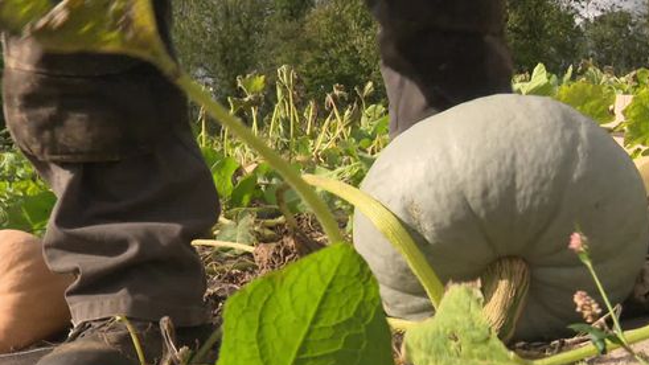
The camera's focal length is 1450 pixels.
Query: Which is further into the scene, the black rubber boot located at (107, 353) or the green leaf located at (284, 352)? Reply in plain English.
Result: That would be the black rubber boot.
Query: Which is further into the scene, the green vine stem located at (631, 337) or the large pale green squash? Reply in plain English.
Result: That would be the large pale green squash.
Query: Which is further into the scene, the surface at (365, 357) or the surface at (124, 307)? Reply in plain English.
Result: That would be the surface at (124, 307).
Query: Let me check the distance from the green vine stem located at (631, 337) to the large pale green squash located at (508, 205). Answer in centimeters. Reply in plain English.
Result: Around 39 cm.
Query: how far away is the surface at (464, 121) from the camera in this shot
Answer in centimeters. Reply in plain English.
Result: About 165 cm from the camera.
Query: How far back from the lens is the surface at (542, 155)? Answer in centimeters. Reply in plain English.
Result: Depth: 162 cm.
